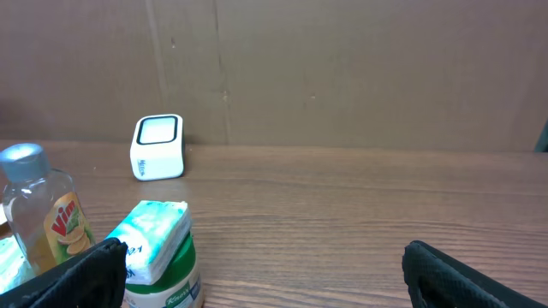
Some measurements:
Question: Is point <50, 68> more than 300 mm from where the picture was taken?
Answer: Yes.

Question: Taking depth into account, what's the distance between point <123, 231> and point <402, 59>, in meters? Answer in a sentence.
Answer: The segment joining point <123, 231> and point <402, 59> has a length of 0.537 m.

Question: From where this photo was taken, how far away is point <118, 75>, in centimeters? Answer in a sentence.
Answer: From where the picture was taken, point <118, 75> is about 62.1 cm away.

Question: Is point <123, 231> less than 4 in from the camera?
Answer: No.

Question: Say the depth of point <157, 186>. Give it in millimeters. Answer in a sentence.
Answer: The camera sees point <157, 186> at a depth of 490 mm.

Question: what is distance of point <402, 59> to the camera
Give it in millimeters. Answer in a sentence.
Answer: Relative to the camera, point <402, 59> sits at a depth of 528 mm.

